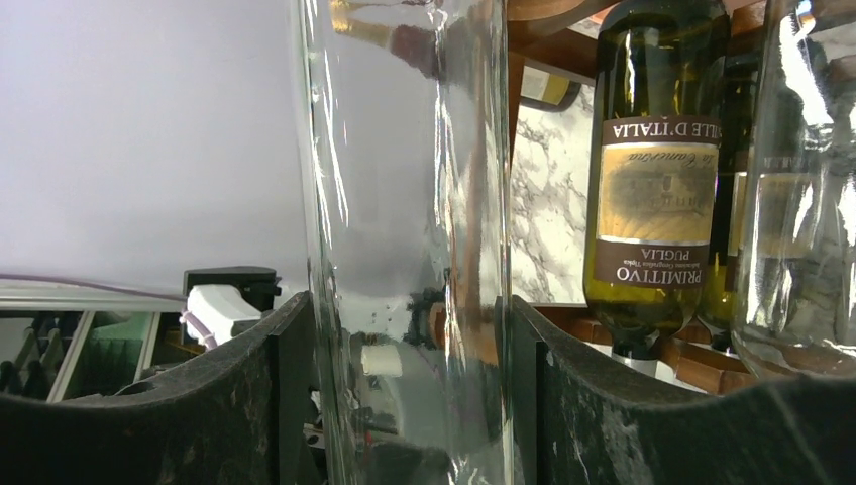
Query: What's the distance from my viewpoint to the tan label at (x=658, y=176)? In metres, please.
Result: 0.250 metres.
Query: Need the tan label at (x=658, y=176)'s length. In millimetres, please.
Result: 97 millimetres.
